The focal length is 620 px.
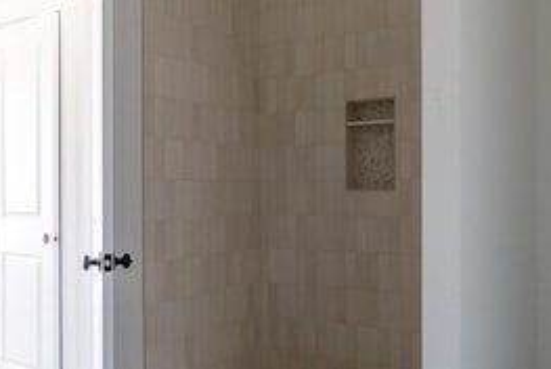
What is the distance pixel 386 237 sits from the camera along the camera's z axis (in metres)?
3.36

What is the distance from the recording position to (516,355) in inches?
98.3

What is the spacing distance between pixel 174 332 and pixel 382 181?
1.39 metres

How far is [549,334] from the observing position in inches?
113

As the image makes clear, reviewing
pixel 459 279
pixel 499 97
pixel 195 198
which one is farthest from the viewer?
pixel 195 198

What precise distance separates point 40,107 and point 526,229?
8.15 feet

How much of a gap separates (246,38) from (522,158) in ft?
6.14

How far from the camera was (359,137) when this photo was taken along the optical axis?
11.7 feet

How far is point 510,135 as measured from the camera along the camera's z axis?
2.39 m

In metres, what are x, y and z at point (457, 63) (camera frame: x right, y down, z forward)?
(0.54, -0.36, 1.80)

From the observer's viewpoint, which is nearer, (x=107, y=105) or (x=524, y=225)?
(x=107, y=105)

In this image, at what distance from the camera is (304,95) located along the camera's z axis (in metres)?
3.67

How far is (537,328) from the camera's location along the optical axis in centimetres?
288

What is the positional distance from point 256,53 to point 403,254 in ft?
5.03

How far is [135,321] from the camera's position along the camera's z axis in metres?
3.03

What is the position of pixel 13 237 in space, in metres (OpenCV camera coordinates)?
(-1.42, 0.30, 3.53)

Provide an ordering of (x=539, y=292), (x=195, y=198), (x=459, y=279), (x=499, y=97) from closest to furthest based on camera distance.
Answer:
(x=459, y=279) → (x=499, y=97) → (x=539, y=292) → (x=195, y=198)

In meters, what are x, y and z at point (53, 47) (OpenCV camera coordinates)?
(-1.09, -0.68, 3.22)

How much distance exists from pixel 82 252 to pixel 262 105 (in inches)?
54.4

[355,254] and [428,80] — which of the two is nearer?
[428,80]

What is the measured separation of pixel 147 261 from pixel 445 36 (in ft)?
6.26

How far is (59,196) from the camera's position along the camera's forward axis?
3251 mm

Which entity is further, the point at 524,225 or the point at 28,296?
the point at 28,296
